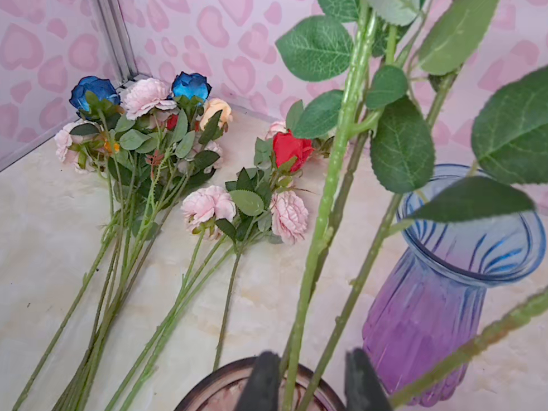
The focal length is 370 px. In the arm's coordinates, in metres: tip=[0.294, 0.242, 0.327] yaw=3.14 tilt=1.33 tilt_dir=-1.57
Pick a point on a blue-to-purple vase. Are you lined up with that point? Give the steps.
Blue-to-purple vase: at (494, 245)
Where the gripper would land, going straight down: below the picture
Error right in the picture ~ 0.143 m
Error up in the picture ~ 0.134 m
Picture right, in the arm's axes = (cos(yaw), sin(yaw)) = (cos(3.14), sin(3.14)) = (-1.000, 0.002)
Picture up, in the arm's axes = (-sin(yaw), cos(yaw)) = (-0.002, -1.000)
Move = error right * picture right + error up * picture up = 0.143 * (-1.000, 0.002) + 0.134 * (-0.002, -1.000) = (-0.143, -0.134) m
Target = tip + move = (0.294, 0.242) + (-0.143, -0.134) = (0.151, 0.108) m
Distance to move = sqrt((-0.143)**2 + (-0.134)**2) = 0.196 m
Lined up (within 0.02 m)? 0.196 >= 0.02, so no
